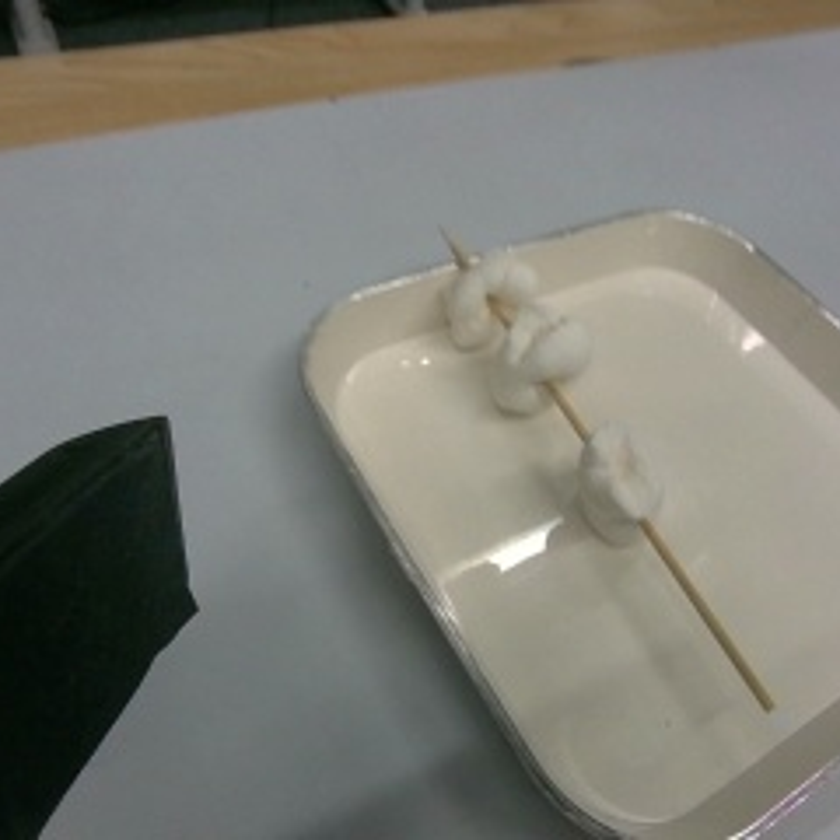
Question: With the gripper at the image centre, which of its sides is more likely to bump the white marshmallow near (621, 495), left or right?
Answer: right

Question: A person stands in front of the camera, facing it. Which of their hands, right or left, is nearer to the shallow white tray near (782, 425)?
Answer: left

